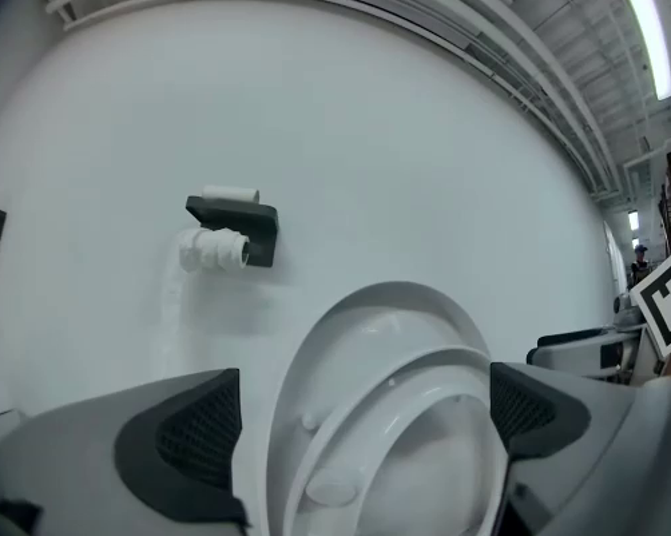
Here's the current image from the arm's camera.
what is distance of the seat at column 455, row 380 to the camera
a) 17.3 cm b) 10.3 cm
a

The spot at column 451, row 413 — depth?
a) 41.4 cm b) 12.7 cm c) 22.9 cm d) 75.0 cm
c

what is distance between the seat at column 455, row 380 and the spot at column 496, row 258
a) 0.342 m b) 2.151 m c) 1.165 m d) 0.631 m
d

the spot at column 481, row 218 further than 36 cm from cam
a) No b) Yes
b

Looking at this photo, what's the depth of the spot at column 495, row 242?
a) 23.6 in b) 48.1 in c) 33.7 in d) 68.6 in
a

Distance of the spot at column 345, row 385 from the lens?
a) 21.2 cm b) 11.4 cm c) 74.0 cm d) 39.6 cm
a

